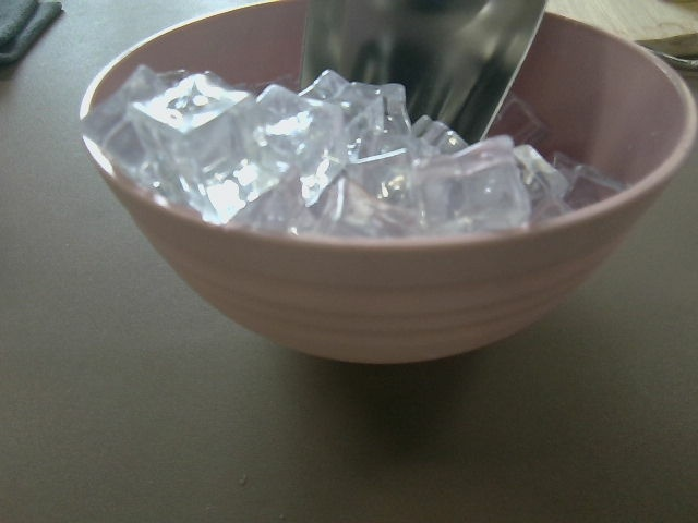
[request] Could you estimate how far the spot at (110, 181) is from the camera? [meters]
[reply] ~0.140 m
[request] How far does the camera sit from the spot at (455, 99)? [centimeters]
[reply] ~21.2 cm
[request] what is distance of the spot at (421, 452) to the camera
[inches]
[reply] ~7.9 in
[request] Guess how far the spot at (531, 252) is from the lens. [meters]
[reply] ~0.118 m
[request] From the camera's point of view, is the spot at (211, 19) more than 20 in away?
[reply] no
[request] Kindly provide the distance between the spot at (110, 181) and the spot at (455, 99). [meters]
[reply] ~0.139 m
